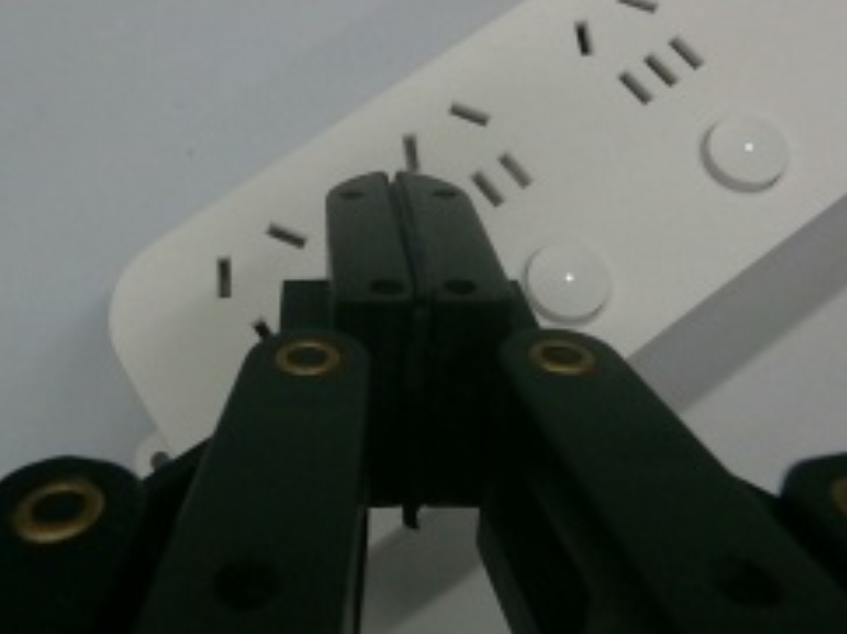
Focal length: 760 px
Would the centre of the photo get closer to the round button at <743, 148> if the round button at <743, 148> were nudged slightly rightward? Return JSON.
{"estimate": "no"}
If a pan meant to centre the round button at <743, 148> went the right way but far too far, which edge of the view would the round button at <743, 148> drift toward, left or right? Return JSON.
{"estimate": "left"}
